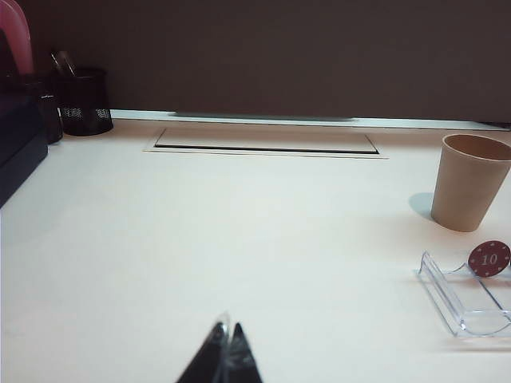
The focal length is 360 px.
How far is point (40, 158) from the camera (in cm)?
52.0
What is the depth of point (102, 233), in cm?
38.4
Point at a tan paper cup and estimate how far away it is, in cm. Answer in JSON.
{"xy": [474, 161], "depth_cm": 36.2}
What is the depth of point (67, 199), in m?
0.440
